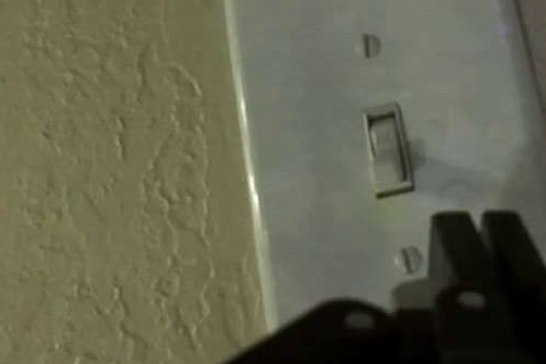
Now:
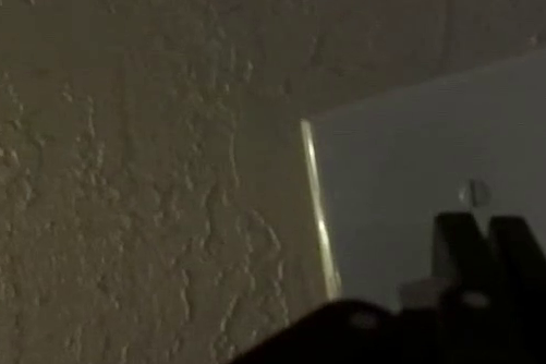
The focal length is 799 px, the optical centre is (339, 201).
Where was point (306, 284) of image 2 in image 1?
[224, 128]
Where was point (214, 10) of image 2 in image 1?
out of view
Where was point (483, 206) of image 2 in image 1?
[376, 57]
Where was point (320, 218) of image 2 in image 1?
[237, 69]
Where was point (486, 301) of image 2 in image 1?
on the gripper
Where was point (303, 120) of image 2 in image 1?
out of view
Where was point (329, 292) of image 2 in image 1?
[243, 133]
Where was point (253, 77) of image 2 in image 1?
out of view
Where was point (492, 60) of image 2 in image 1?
out of view
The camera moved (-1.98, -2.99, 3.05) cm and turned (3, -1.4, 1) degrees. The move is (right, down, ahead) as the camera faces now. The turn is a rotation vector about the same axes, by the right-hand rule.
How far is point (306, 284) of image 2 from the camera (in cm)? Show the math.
Match in image 1: (224, 128)
Lens distortion: small
Without the rotation = (224, 128) rotated by (-3, 1.4, -1) degrees = (243, 172)
Shift in y = 172 − 284 = -112 px
Pixels from centre = 172 − 201 = -29 px
Depth = (focal length × move down − pixels from centre × move ahead) ÷ shift = (799 × (-2.99) − (-29) × 3.05) ÷ (-112) = (-2389.01 − (-88.45)) ÷ (-112) = -2300.56 ÷ (-112) = 20.5 cm
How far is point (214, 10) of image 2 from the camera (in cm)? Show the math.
Match in image 1: out of view, so can't triangulate
Estimated depth ≈ 23.3 cm
